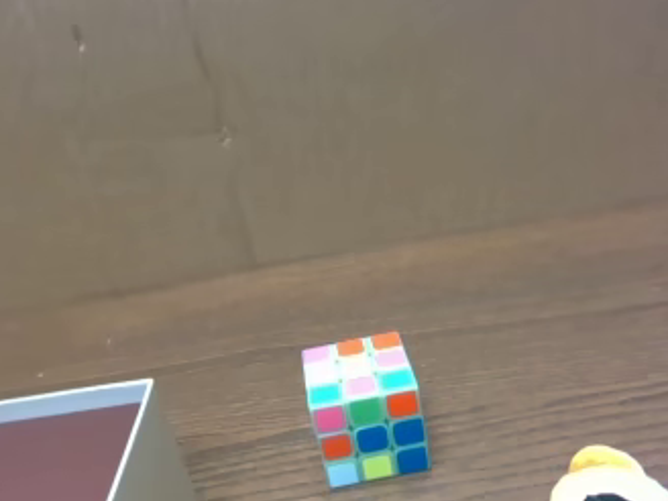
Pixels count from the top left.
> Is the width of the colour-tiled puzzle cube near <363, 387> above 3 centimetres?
Yes.
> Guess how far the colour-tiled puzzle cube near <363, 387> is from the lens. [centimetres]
Roughly 34 centimetres.
